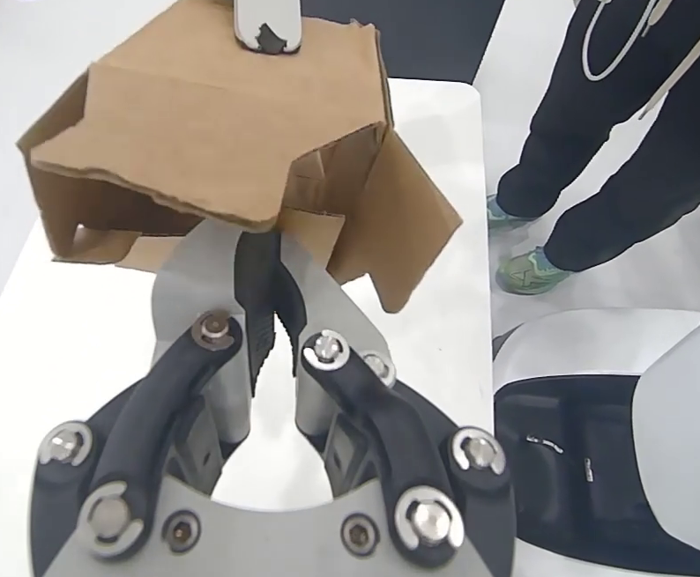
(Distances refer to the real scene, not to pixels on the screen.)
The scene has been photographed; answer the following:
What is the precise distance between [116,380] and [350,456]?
0.452m

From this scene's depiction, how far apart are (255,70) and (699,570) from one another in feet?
3.228

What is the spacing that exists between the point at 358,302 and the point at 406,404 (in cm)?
41.3

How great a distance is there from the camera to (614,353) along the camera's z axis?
857 millimetres

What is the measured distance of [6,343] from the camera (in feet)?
1.469

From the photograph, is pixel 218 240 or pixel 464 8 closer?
pixel 218 240

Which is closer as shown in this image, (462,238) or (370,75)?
(370,75)

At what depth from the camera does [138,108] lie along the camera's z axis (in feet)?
0.309

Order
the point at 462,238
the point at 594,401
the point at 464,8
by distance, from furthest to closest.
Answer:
the point at 464,8
the point at 594,401
the point at 462,238

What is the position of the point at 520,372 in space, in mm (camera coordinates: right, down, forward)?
(311, 152, 863)

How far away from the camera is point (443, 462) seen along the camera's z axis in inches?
3.19

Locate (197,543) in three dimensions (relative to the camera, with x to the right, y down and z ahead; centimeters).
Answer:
(-2.3, 3.9, 6.4)

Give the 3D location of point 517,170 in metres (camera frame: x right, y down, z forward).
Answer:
(0.421, -0.300, 1.122)

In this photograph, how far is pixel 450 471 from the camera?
3.15 inches

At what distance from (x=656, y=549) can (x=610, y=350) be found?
1.075ft

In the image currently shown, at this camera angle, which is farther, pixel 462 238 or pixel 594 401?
pixel 594 401

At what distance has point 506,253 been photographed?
4.324 ft

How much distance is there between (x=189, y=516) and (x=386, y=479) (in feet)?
0.106

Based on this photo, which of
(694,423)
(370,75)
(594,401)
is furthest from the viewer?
(594,401)

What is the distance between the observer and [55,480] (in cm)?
6.8

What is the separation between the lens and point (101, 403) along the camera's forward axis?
441mm

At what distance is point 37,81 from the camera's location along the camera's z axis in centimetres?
141.5

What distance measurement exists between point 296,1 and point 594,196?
1.009 meters
